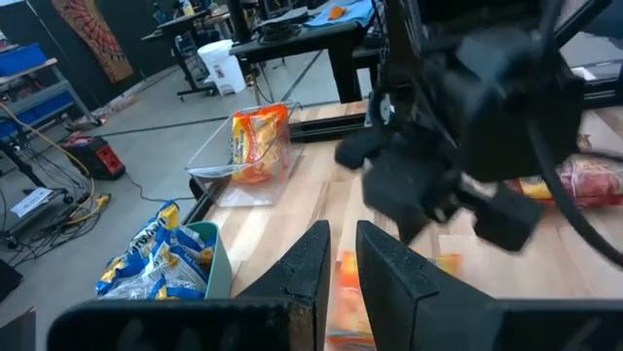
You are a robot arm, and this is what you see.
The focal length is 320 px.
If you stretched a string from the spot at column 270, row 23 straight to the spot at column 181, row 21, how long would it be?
Roughly 3633 millimetres
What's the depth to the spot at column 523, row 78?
Roughly 142 millimetres
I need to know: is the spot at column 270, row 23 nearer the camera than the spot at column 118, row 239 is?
Yes
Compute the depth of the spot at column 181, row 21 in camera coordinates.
Roughly 4033 millimetres
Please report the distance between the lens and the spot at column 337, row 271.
Roughly 412 millimetres
